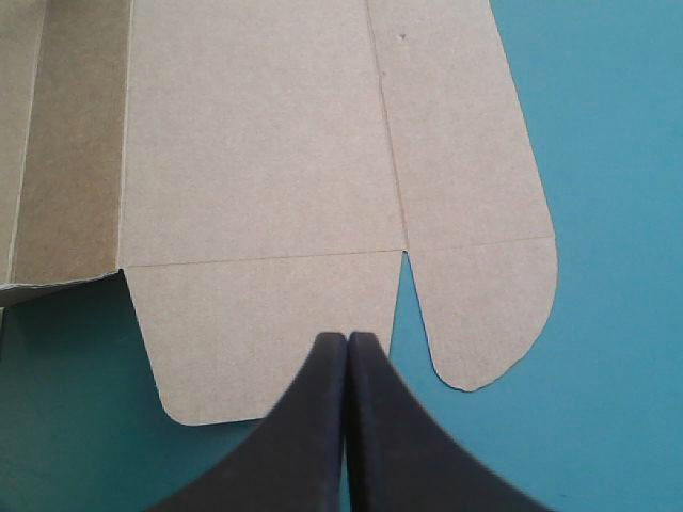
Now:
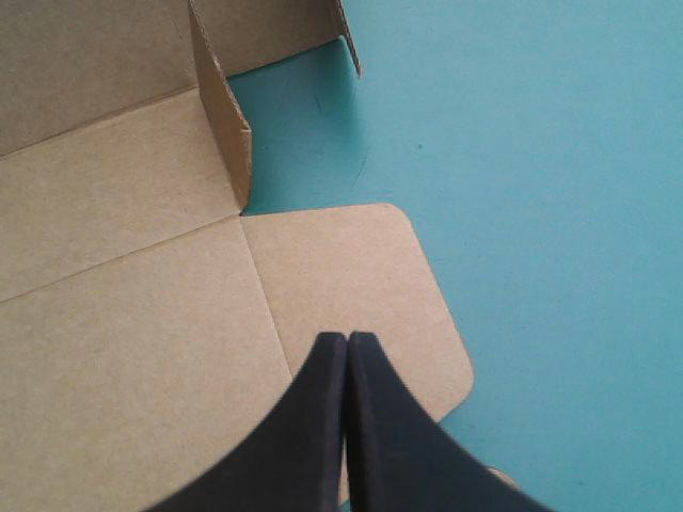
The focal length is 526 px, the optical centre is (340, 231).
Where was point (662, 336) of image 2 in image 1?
[634, 356]
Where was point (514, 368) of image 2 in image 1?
[498, 385]
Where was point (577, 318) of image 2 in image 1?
[556, 339]
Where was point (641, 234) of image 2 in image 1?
[613, 262]
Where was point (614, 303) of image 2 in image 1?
[589, 325]
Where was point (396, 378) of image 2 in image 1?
on the gripper
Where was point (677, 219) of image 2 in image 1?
[645, 249]
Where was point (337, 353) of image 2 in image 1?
on the gripper
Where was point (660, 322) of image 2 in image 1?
[632, 343]
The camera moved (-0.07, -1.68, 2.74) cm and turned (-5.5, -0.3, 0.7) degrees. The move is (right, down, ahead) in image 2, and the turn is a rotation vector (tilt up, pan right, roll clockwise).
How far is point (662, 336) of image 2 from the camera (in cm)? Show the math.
In image 1: (634, 356)
Lens distortion: small
Corrected for the turn = (634, 356) rotated by (5.5, 0.3, -0.7) degrees = (634, 300)
Parallax in y = 300 - 336 = -36 px
Pixels from centre = 300 - 231 = 69 px
Depth = (focal length × move down - pixels from centre × move ahead) / parallax = (526 × (-1.68) - 69 × 2.74) / (-36) = (-883.68 - 189.06) / (-36) = -1072.74 / (-36) = 29.8 cm
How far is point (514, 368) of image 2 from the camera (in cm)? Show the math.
In image 1: (498, 385)
Lens distortion: small
Corrected for the turn = (498, 385) rotated by (5.5, 0.3, -0.7) degrees = (499, 330)
Parallax in y = 330 - 368 = -38 px
Pixels from centre = 330 - 231 = 99 px
Depth = (focal length × move down - pixels from centre × move ahead) / parallax = (526 × (-1.68) - 99 × 2.74) / (-38) = (-883.68 - 271.26) / (-38) = -1154.94 / (-38) = 30.4 cm
